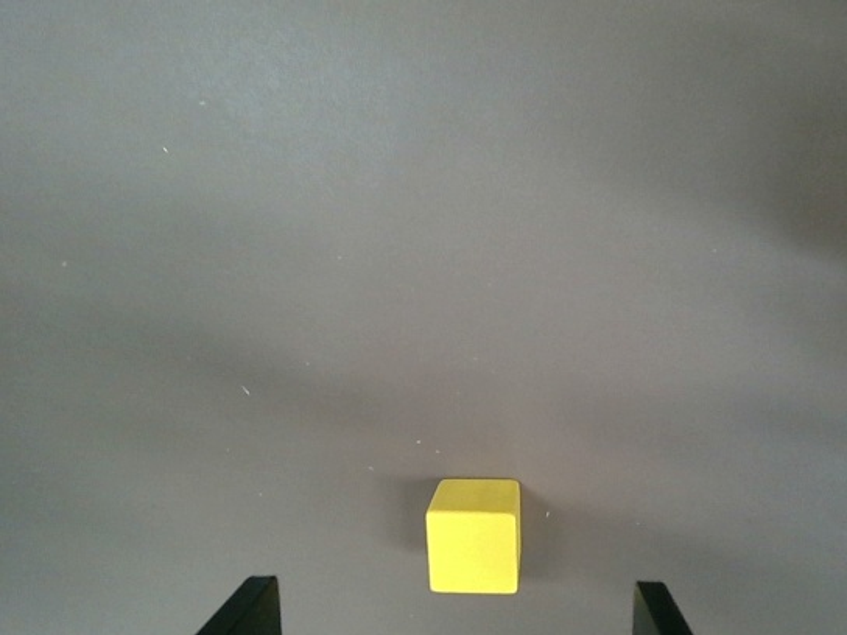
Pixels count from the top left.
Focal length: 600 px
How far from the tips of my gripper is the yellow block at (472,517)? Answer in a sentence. The gap between the jaw tips and the yellow block at (472,517) is about 16.2 centimeters.
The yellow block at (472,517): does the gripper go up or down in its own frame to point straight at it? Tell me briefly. Move the gripper down.
